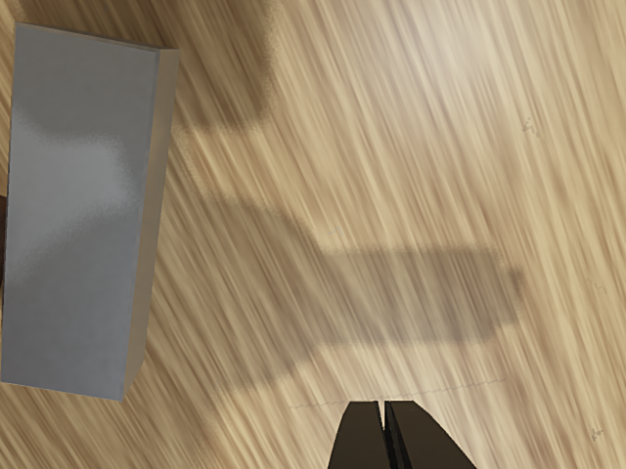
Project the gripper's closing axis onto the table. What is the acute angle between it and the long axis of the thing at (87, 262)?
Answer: approx. 78°
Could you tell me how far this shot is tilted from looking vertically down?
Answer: approx. 17°
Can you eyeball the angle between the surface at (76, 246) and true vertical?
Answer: approx. 90°
